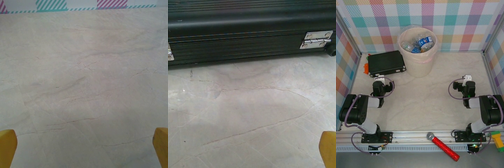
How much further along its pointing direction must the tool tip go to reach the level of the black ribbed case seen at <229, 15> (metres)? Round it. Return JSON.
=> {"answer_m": 0.10}
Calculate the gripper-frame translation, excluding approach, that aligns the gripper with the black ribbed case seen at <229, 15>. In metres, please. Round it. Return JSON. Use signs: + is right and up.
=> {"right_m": -0.01, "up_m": 0.06}
